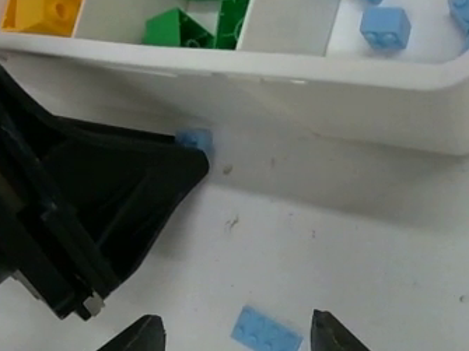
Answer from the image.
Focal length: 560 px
How much approach distance remains between the fingertips and the tiny blue brick seen at (268, 337)?
Answer: approx. 4.7 centimeters
What is the fingertip distance to the tiny light blue lego seen at (202, 139)?
Answer: approx. 15.1 centimeters
Determine the left-right offset of the tiny blue brick seen at (268, 337) from the fingertips.
Answer: right 1.1 centimeters
